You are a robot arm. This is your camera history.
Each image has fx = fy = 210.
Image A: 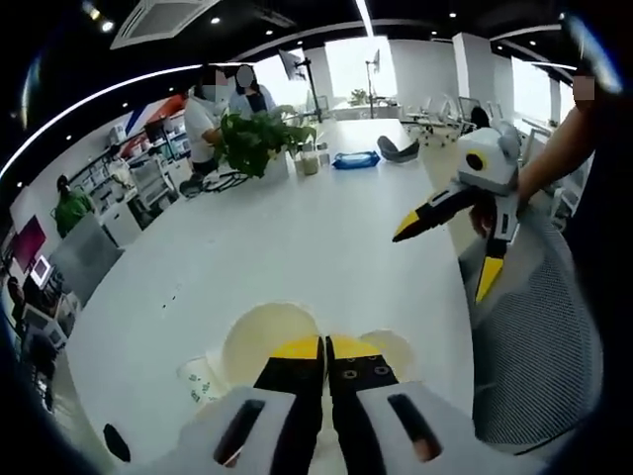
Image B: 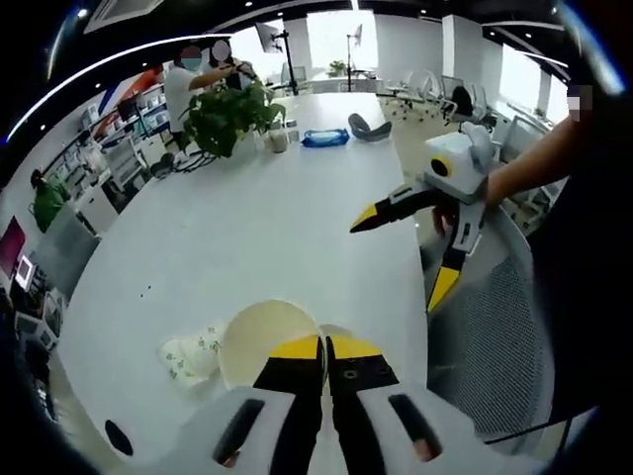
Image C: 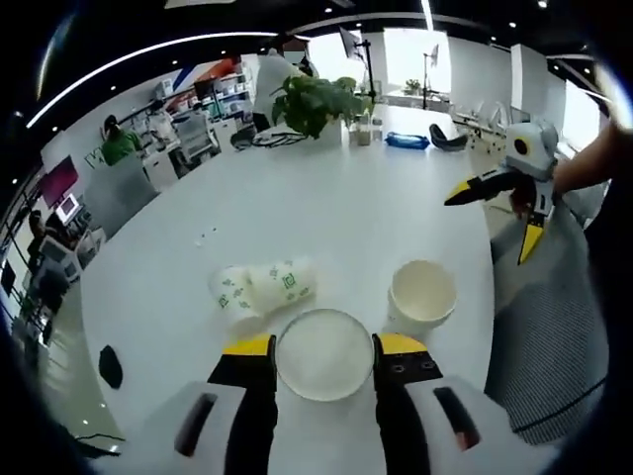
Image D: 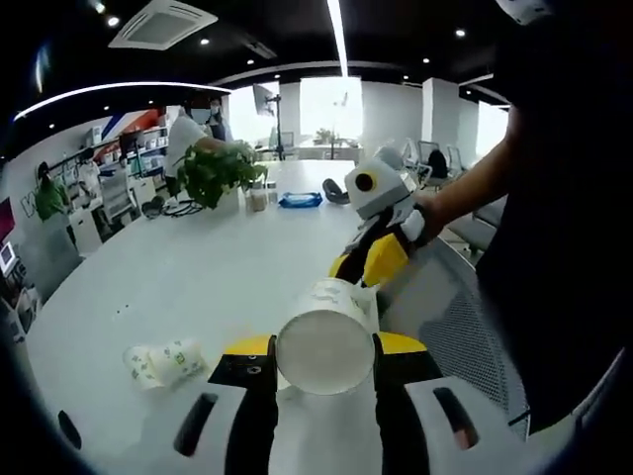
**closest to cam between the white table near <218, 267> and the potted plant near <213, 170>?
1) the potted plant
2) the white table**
2) the white table

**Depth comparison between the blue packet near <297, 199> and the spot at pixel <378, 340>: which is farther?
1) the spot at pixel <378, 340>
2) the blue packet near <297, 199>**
2) the blue packet near <297, 199>

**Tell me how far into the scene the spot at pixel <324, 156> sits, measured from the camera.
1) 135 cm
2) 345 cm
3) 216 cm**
2) 345 cm

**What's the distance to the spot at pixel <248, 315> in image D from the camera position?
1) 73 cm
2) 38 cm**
2) 38 cm

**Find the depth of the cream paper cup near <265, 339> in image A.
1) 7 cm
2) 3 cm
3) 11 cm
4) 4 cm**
3) 11 cm

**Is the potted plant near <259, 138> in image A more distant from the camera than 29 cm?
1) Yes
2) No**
1) Yes

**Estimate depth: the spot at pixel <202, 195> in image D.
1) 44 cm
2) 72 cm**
2) 72 cm

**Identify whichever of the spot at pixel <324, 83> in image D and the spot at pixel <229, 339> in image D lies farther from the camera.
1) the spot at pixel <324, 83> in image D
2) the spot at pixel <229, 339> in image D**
1) the spot at pixel <324, 83> in image D

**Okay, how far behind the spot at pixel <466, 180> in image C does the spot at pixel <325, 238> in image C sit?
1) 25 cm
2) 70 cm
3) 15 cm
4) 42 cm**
3) 15 cm

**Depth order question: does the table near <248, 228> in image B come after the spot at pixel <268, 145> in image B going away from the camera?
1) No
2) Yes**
1) No

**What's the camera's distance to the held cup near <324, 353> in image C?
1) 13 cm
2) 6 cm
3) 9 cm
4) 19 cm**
3) 9 cm

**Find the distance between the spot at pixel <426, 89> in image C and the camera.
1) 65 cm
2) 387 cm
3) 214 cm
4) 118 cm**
3) 214 cm

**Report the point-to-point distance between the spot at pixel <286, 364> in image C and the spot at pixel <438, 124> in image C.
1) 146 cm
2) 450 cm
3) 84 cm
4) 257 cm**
1) 146 cm

